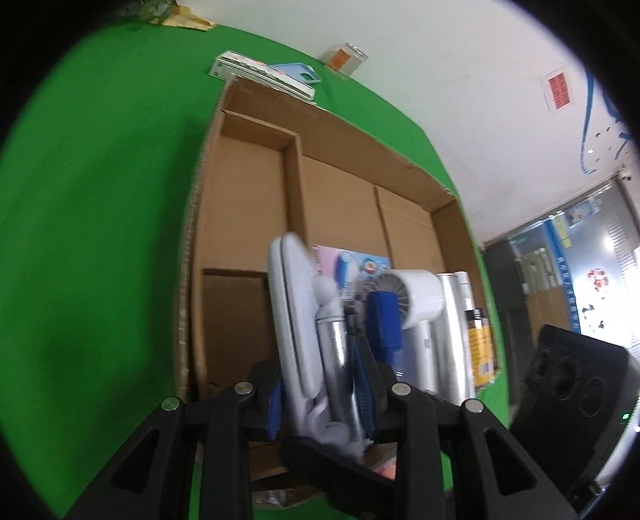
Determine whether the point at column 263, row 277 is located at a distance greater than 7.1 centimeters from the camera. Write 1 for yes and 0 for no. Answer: 1
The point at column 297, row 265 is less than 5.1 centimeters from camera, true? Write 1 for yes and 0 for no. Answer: 0
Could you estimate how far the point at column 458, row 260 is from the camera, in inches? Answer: approximately 15.9 inches
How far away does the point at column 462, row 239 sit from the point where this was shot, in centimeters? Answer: approximately 40.2 centimeters
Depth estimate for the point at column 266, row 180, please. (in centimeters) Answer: approximately 18.6 centimeters
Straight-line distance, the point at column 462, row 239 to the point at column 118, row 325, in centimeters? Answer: approximately 50.1 centimeters
